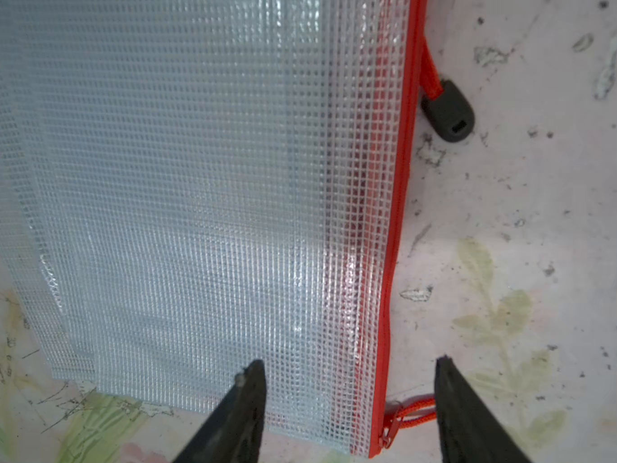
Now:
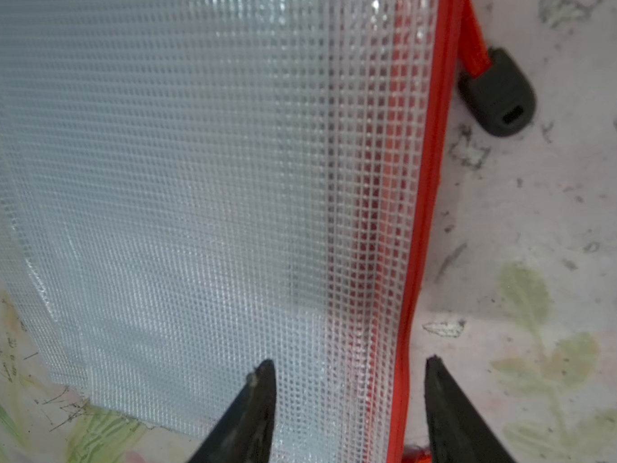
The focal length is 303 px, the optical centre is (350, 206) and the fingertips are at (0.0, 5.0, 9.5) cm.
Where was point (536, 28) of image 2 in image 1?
[472, 67]
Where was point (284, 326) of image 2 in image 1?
[287, 298]
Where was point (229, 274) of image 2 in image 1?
[240, 258]
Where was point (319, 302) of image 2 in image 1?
[317, 275]
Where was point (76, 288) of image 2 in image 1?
[90, 280]
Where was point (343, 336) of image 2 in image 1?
[337, 302]
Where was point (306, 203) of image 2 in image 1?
[308, 193]
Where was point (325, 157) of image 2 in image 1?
[324, 157]
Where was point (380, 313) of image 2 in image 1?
[367, 280]
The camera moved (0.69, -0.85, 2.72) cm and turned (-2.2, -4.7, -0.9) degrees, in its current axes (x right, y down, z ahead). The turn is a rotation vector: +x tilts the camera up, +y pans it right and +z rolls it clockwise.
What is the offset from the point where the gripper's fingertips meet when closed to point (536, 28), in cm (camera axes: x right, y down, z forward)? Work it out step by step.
Same point in image 1: (472, 67)
Lens distortion: small
With the camera's turn undone = (472, 67) rotated by (2.2, 4.7, 0.9) degrees = (507, 49)
Disparity in x = 507 - 536 = -29 px
Pixels from centre = 507 - 350 = 157 px
Depth = (focal length * move right - pixels from centre * move ahead) / disparity = (303 * 0.69 - 157 * 2.72) / (-29) = (209.07 - 427.04) / (-29) = -217.97 / (-29) = 7.5 cm
Right of the camera: about 4.6 cm
Down from the camera: about -4.1 cm
From the fingertips = (right, down, depth) - fingertips = (4.6, -4.1, 7.5) - (0.0, 5.0, 9.5) = (4.6, -9.1, -2.0) cm
Between the fingers? no
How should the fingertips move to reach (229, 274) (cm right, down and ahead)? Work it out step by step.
Same point in image 1: (240, 258)
Lens distortion: small
With the camera's turn undone = (240, 258) rotated by (2.2, 4.7, 0.9) degrees = (267, 243)
Disparity in x = 267 - 229 = 38 px
Pixels from centre = 267 - 350 = -83 px
Depth = (focal length * move right - pixels from centre * move ahead) / disparity = (303 * 0.69 - (-83) * 2.72) / 38 = (209.07 - (-225.76)) / 38 = 434.83 / 38 = 11.4 cm
Right of the camera: about -4.6 cm
Down from the camera: about 2.4 cm
From the fingertips = (right, down, depth) - fingertips = (-4.6, 2.4, 11.4) - (0.0, 5.0, 9.5) = (-4.6, -2.6, 1.9) cm
Between the fingers? no
